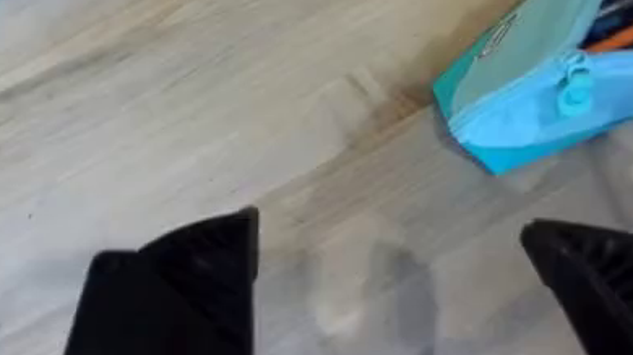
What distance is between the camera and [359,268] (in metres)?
0.379

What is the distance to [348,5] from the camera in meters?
0.416

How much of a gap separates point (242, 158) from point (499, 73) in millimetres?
162

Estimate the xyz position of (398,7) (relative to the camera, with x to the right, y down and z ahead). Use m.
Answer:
(0.056, -0.118, 0.423)

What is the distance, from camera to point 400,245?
387 mm

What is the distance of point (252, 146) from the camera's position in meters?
0.382

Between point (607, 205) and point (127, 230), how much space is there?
32.1 centimetres

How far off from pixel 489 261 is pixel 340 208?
104 mm

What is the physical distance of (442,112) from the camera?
1.351 ft

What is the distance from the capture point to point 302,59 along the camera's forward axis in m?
0.401

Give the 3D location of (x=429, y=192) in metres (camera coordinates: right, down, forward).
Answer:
(0.074, 0.010, 0.399)

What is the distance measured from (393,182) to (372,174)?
0.049 feet

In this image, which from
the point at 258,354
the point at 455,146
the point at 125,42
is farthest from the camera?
the point at 455,146

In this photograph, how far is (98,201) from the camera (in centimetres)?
35.5

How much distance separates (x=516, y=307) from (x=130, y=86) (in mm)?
288

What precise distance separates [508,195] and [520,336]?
0.092 m

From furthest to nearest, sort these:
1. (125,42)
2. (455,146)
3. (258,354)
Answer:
(455,146)
(125,42)
(258,354)

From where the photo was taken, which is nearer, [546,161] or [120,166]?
[120,166]

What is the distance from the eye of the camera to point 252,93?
1.277 feet

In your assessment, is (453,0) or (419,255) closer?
(419,255)

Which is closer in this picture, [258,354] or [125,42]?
[258,354]

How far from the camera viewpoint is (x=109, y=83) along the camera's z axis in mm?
372

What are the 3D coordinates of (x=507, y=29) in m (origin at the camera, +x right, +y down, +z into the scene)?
(0.118, -0.092, 0.387)
